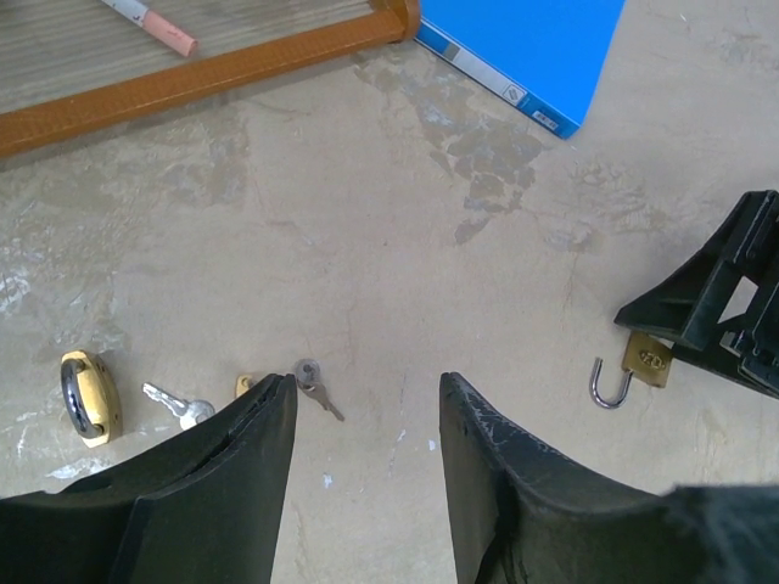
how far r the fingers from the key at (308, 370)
Approximately 0.186 m

